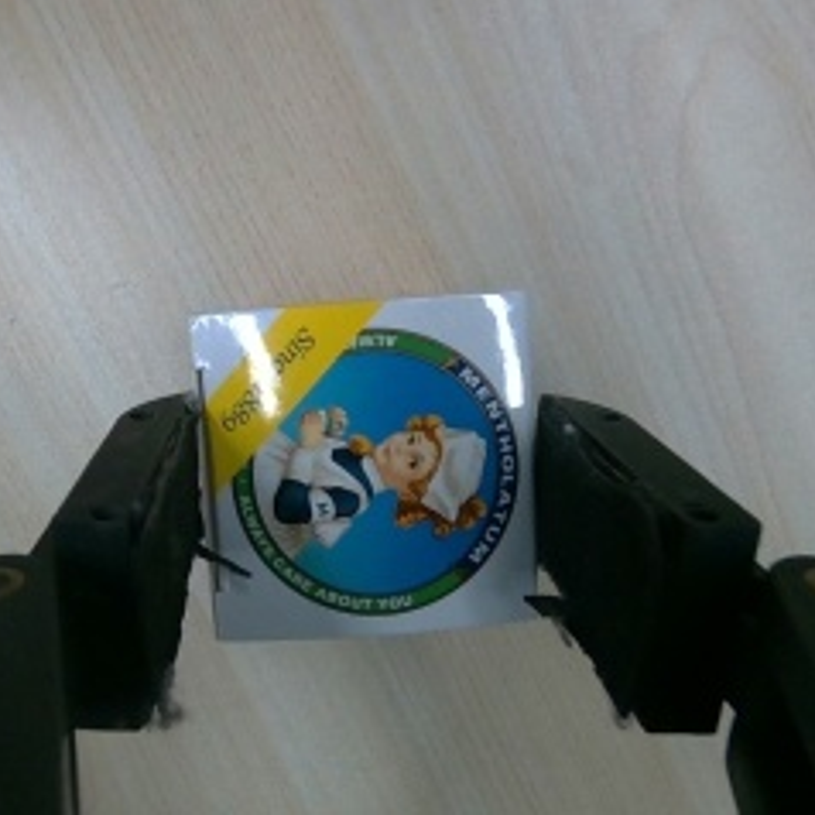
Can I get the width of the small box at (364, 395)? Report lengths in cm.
4cm
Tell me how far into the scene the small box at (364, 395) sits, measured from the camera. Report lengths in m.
0.10m
